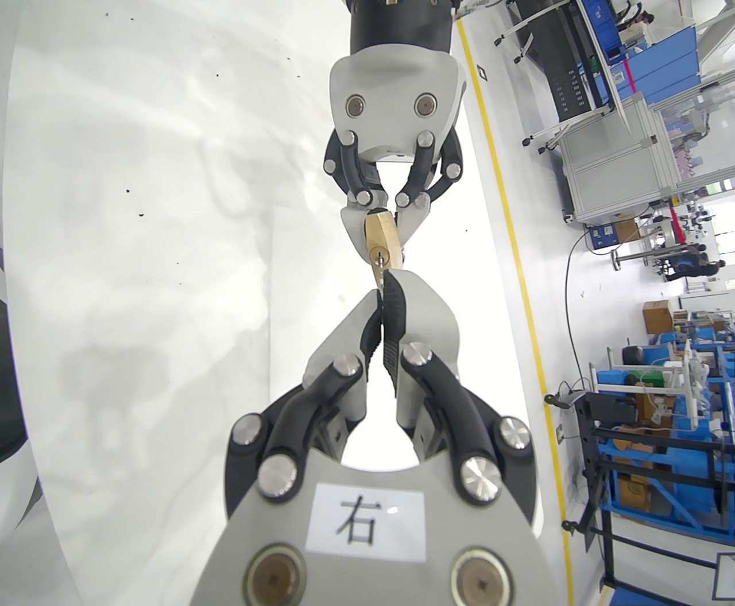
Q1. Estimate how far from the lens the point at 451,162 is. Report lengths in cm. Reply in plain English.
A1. Measured from the camera, the point at 451,162 is 17.5 centimetres away.

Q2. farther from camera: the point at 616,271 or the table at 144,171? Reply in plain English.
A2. Between the point at 616,271 and the table at 144,171, the more distant from the lens is the point at 616,271.

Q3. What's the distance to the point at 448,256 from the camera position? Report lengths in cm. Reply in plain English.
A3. The point at 448,256 appears at a camera distance of 40.6 centimetres.

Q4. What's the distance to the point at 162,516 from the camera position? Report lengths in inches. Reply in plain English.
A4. Seen from the camera, the point at 162,516 lies at a depth of 7.4 inches.

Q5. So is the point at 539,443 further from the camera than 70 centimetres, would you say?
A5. Yes

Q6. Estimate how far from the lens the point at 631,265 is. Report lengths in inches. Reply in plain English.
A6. In camera coordinates, the point at 631,265 has a depth of 160.9 inches.

